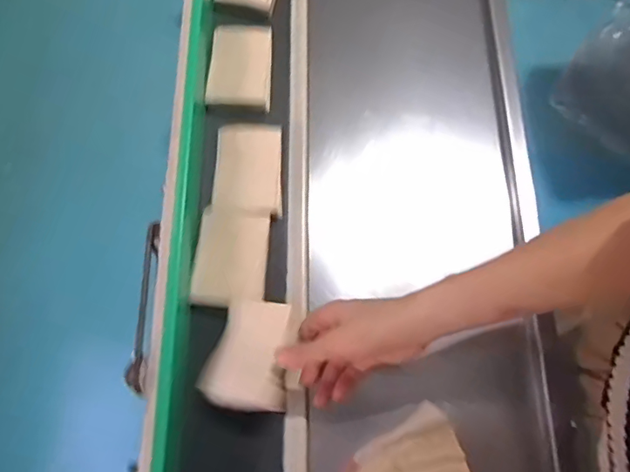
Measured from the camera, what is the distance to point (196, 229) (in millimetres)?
592

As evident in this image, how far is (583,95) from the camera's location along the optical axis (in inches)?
58.68

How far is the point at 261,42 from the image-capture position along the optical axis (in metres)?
0.633

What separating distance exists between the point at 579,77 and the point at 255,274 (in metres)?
1.365

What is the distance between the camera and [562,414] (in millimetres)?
508

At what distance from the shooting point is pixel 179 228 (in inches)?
23.00

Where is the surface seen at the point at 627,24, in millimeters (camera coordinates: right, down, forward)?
(910, -615, 1507)

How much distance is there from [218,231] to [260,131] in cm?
12.6

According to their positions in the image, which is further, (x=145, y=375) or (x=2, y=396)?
(x=2, y=396)

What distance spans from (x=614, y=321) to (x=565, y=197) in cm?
93.5

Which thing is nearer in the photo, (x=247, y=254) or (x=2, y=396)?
(x=247, y=254)

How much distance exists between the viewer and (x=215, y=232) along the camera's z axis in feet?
1.828

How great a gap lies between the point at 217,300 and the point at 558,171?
113.6 centimetres

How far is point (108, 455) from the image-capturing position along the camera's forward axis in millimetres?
1099

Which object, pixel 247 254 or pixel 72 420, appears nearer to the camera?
pixel 247 254

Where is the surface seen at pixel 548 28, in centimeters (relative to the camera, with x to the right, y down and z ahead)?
(73.7, -65.7, 163.5)

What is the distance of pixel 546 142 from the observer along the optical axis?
1409 mm

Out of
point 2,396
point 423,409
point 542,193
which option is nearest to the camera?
point 423,409

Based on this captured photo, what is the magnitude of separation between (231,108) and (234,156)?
3.26 inches

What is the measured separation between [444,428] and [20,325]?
0.836 m

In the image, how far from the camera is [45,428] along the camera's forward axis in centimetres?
98.2

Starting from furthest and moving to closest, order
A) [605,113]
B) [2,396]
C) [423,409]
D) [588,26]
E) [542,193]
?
1. [588,26]
2. [605,113]
3. [542,193]
4. [2,396]
5. [423,409]

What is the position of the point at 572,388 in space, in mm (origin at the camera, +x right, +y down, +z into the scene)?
(253, 151, 509)
